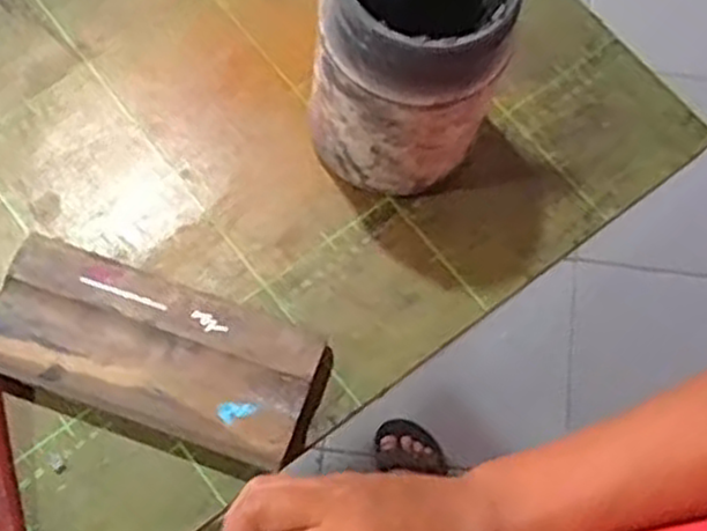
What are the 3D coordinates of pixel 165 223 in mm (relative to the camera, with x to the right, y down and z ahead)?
(-125, -27, 565)

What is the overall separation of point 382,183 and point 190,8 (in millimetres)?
197

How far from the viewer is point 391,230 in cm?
57.2

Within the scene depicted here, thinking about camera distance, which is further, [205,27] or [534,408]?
[534,408]

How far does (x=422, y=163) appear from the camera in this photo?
541mm

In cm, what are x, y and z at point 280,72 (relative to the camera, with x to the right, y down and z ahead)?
(-5.3, -13.1, 61.0)

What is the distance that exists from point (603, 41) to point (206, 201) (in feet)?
0.963

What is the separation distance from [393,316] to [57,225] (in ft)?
0.742

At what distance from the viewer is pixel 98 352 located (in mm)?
507

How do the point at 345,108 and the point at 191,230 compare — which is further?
the point at 191,230

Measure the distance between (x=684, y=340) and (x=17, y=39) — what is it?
1.245m

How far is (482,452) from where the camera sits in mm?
1454

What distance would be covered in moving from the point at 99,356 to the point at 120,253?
0.079 meters

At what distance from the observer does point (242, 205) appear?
57.4cm

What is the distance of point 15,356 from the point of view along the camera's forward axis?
49.8 cm

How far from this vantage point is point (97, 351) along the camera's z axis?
508 millimetres

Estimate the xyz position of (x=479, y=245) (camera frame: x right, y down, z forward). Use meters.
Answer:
(0.079, -0.011, 0.577)

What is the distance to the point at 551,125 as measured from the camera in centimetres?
61.6

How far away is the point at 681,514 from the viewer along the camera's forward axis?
0.375m

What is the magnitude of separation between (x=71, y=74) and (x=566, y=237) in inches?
13.81

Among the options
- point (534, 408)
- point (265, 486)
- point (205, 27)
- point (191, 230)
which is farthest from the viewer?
point (534, 408)

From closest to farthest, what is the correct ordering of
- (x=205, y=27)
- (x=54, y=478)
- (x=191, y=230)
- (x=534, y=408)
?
(x=54, y=478) → (x=191, y=230) → (x=205, y=27) → (x=534, y=408)

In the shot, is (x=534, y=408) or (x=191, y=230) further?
(x=534, y=408)
